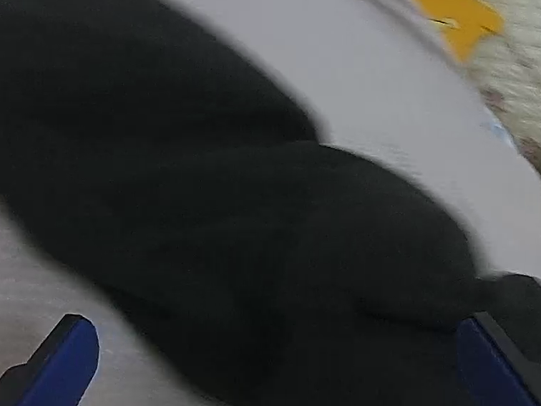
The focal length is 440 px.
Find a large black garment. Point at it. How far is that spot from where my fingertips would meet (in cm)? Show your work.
Where the fingertips would meet: pixel (278, 302), depth ≈ 13.1 cm
Large black garment: pixel (303, 283), depth ≈ 16.8 cm
Ahead = object depth - fingertip depth = 16.8 - 13.1 = 3.7 cm
Right of the fingertips ≈ 0.9 cm
Down from the fingertips ≈ 0.2 cm
Straight-line distance = √(ahead² + right² + down²) = √(3.7² + 0.9² + 0.2²) = 3.8 cm
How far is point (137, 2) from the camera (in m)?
0.182
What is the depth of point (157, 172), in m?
0.162
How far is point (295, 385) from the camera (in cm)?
16.4
